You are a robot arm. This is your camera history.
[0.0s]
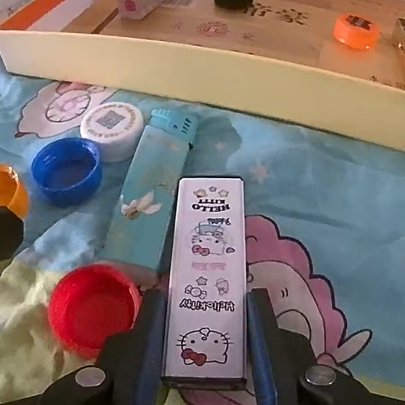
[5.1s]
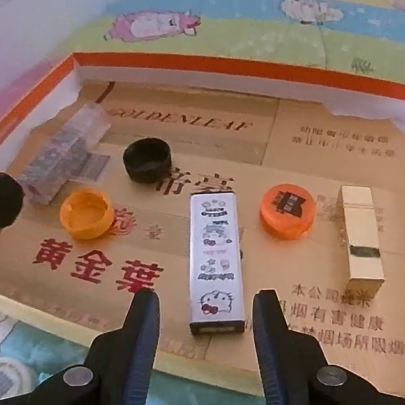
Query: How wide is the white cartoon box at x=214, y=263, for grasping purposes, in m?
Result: 0.024 m
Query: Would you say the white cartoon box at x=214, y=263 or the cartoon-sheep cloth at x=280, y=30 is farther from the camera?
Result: The cartoon-sheep cloth
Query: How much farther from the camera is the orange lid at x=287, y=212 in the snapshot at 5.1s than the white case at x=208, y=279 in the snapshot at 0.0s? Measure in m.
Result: 0.080 m
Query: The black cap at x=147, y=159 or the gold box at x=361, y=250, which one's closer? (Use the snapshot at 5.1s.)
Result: The gold box
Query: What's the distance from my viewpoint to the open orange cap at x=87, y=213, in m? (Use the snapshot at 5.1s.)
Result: 0.223 m
